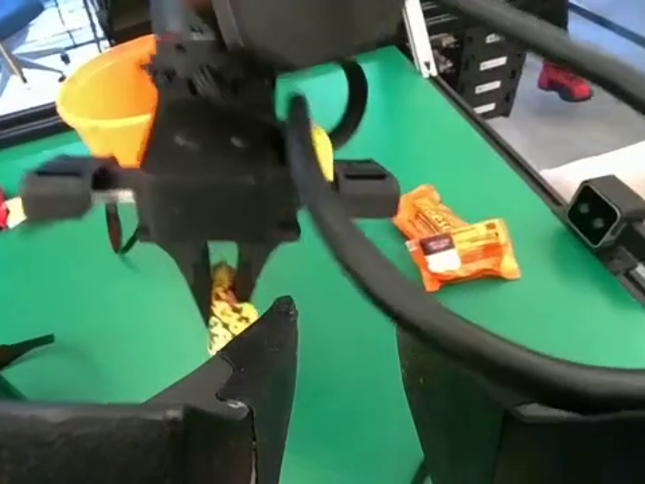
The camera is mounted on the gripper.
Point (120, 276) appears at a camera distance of 41.8 centimetres.
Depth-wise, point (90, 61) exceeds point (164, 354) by 8.5 centimetres.
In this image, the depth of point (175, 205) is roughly 16.0 centimetres.
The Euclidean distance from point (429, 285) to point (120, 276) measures 29.3 centimetres.
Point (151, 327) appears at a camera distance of 37.6 centimetres.
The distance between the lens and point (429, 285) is 36.9 centimetres.
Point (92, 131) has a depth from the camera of 36.4 centimetres.
